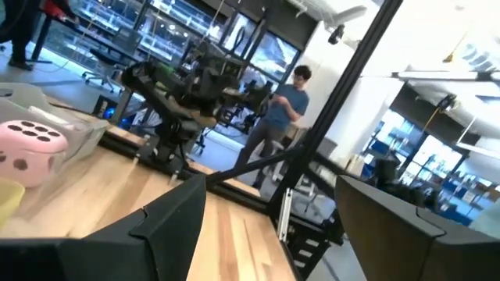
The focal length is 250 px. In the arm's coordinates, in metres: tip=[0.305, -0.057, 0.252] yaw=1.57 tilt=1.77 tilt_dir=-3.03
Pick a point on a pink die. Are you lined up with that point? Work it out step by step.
Pink die: at (33, 144)
Where the gripper would land if it went straight down: below the image
Offset right in the image ≈ -0.283 m
Offset up in the image ≈ 0.251 m
Image right, in the arm's axes = (cos(yaw), sin(yaw)) = (cos(1.57), sin(1.57)) = (0.001, 1.000)
Image up, in the arm's axes = (-sin(yaw), cos(yaw)) = (-1.000, 0.001)
Move = offset right × image right + offset up × image up = -0.283 × (0.001, 1.000) + 0.251 × (-1.000, 0.001) = (-0.251, -0.283) m
Goal = tip + move = (0.305, -0.057) + (-0.251, -0.283) = (0.054, -0.340) m
Distance to move = √((-0.251)² + (-0.283)²) = 0.378 m
Lined up (within 0.02 m)? 0.378 ≥ 0.02, so no
